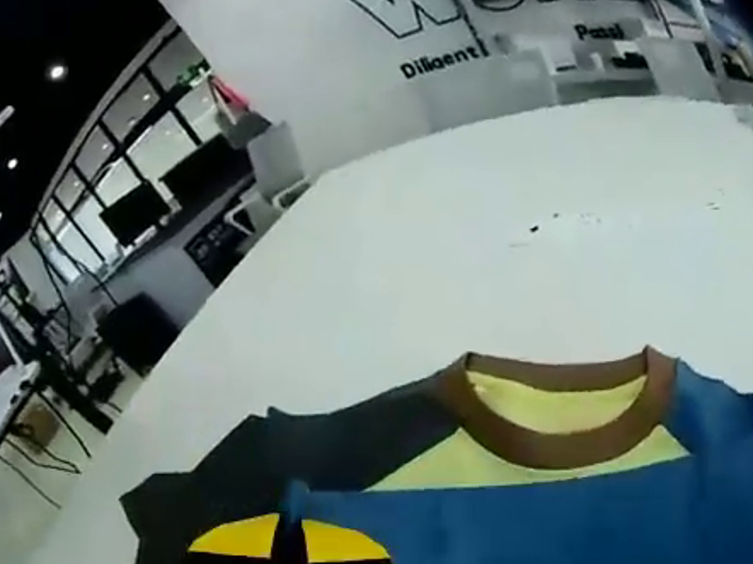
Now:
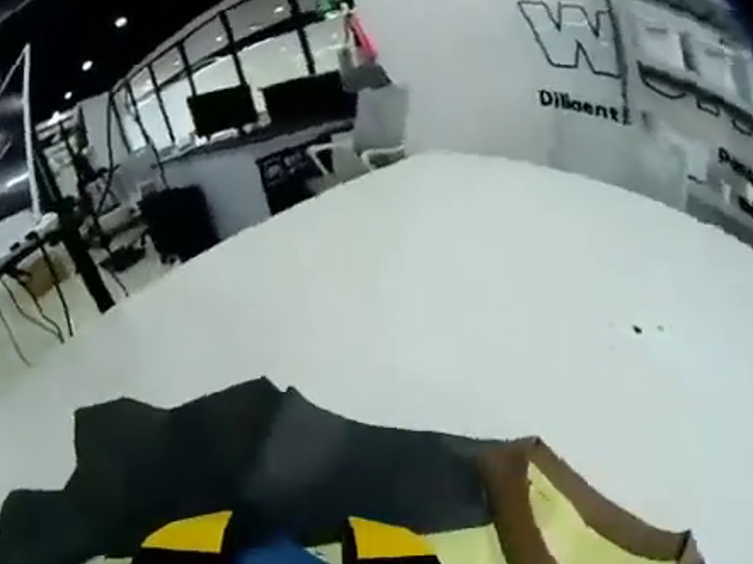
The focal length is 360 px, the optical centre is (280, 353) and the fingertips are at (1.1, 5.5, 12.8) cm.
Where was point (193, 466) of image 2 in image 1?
[225, 497]
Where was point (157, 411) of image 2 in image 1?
[184, 474]
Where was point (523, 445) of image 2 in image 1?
[459, 363]
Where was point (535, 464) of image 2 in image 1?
[474, 371]
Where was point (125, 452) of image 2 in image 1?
[174, 511]
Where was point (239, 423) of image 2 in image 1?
[248, 453]
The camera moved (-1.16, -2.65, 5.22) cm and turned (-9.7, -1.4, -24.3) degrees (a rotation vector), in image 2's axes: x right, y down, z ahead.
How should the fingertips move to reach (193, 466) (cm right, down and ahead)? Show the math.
Same point in image 1: (225, 497)
Lens distortion: small
Corrected for the turn = (225, 497) rotated by (9.7, 1.4, 24.3) degrees = (197, 400)
Shift in y = 400 − 466 = -66 px
Pixels from centre = 400 − 353 = 47 px
Depth = (focal length × move down − pixels from centre × move ahead) / shift = (360 × (-2.65) − 47 × 5.22) / (-66) = (-954 − 245.34) / (-66) = -1199.34 / (-66) = 18.2 cm
Right of the camera ≈ -4.6 cm
Down from the camera ≈ 6.0 cm
Offset = (right, down, depth) − fingertips = (-4.6, 6.0, 18.2) − (1.1, 5.5, 12.8) = (-5.7, 0.5, 5.4) cm
Between the fingers? no
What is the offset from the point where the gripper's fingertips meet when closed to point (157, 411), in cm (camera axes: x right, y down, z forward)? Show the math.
Same point in image 1: (184, 474)
Lens distortion: small
Corrected for the turn = (184, 474) rotated by (9.7, 1.4, 24.3) degrees = (169, 365)
Shift in y = 365 − 411 = -46 px
Pixels from centre = 365 − 353 = 12 px
Depth = (focal length × move down − pixels from centre × move ahead) / shift = (360 × (-2.65) − 12 × 5.22) / (-46) = (-954 − 62.64) / (-46) = -1016.64 / (-46) = 22.1 cm
Right of the camera ≈ -8.0 cm
Down from the camera ≈ 3.8 cm
Offset = (right, down, depth) − fingertips = (-8.0, 3.8, 22.1) − (1.1, 5.5, 12.8) = (-9.1, -1.7, 9.3) cm
Between the fingers? no
